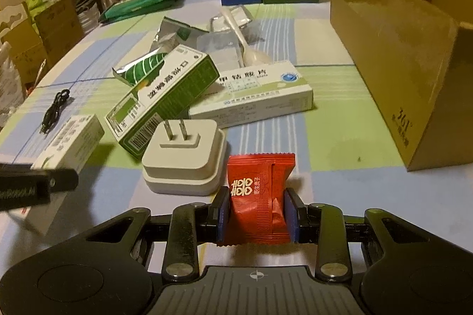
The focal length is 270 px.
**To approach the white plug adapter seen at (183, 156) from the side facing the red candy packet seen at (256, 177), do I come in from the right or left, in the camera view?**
right

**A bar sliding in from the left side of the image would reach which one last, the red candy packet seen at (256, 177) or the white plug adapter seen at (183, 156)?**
the red candy packet

